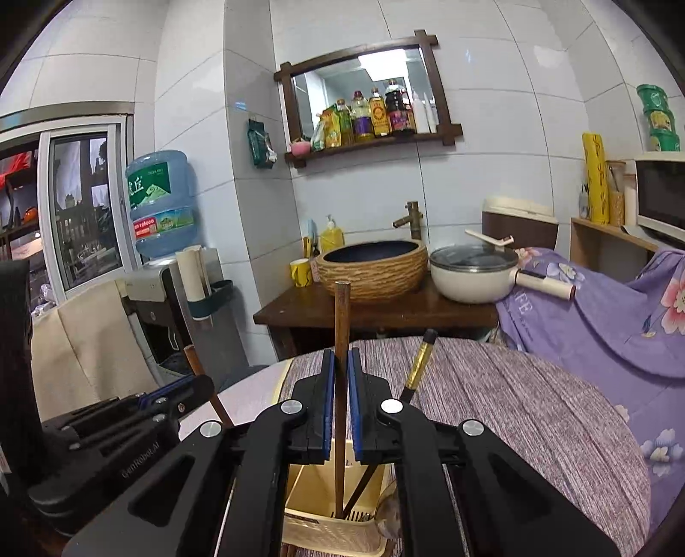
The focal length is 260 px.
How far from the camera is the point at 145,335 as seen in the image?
0.85m

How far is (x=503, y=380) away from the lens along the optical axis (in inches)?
15.09

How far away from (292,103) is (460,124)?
75.1cm

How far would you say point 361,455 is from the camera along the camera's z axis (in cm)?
6.3

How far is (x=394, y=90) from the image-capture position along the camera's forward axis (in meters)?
0.78

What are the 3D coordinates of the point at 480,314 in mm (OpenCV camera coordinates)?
(373, 70, 638)

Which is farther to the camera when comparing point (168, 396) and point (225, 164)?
point (225, 164)

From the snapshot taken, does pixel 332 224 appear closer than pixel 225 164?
No

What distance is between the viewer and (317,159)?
3.548 feet

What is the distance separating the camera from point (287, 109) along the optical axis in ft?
3.30

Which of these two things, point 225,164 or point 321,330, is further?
point 321,330

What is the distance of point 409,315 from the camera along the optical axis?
70.2 cm

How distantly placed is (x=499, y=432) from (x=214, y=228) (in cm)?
103.1

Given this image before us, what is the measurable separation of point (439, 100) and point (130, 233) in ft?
4.59

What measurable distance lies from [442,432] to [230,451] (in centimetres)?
6.5

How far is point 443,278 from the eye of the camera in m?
0.69

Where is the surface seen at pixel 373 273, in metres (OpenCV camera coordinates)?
(0.086, -0.041, 0.736)

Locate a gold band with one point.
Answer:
(418, 366)
